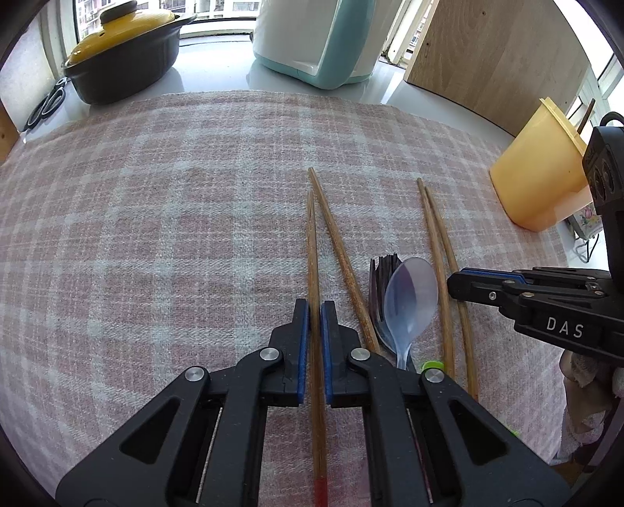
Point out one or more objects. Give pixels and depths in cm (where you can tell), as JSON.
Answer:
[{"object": "pink-and-white woven plaid cloth", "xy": [155, 233], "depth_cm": 12.7}, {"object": "teal-and-white appliance", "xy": [312, 39], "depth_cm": 17.5}, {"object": "wooden board", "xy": [495, 58]}, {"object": "translucent plastic spoon", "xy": [410, 296], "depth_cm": 14.0}, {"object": "smooth yellow plastic cup", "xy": [539, 171]}]

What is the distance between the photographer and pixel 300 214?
15.5 cm

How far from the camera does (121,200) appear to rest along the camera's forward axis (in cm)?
12.8

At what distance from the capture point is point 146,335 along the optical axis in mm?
102

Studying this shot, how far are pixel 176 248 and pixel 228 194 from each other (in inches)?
1.94

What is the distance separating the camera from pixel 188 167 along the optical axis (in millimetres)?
150

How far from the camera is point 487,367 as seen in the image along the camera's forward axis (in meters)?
0.137

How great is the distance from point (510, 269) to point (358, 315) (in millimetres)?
186

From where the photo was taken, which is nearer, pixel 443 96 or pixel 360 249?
pixel 360 249

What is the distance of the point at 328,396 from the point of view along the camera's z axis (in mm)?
67

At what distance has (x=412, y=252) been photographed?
0.162 metres

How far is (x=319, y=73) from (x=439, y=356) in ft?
0.850

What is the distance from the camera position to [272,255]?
0.139 m

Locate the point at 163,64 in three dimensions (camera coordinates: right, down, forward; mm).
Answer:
(-179, -218, 184)

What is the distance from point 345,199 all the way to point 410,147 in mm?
114

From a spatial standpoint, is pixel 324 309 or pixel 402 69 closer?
pixel 324 309

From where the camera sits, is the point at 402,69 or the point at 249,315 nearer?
the point at 249,315

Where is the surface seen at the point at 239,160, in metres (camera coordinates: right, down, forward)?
(-0.053, -0.062, 0.162)
